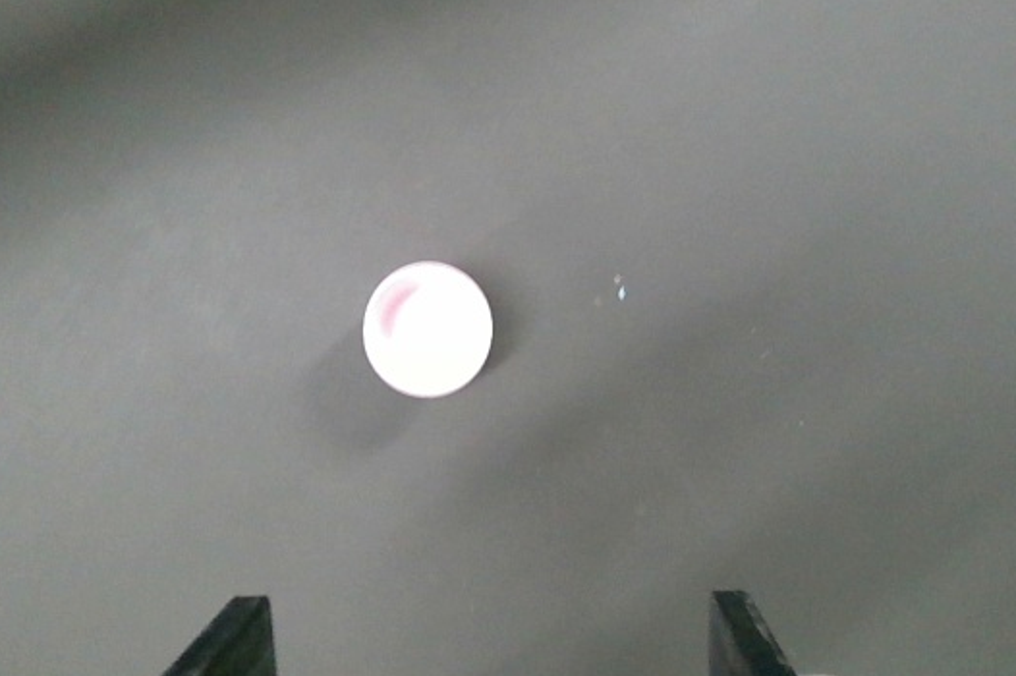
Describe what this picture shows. A bright white round object with a pinkish patch sits on a plain grey surface, with the dark tips of a gripper at the bottom edge.
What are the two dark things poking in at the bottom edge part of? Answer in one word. Gripper
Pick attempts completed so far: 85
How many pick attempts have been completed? 85 pick attempts
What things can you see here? A round white object, a few tiny specks on a grey surface, and two dark gripper tips.
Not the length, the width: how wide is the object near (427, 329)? 8.3 centimetres
